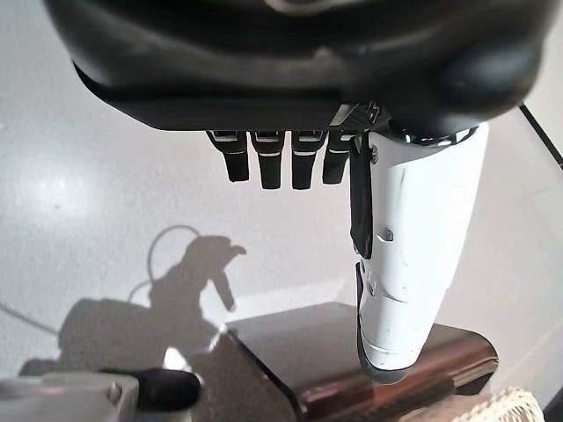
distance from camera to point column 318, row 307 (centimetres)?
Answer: 65.0
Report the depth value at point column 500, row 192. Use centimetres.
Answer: 108.3
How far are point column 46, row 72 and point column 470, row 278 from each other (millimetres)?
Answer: 1220
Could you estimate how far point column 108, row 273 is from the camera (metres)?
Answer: 0.526
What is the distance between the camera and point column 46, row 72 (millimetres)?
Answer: 611
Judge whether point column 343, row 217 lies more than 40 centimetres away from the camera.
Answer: yes
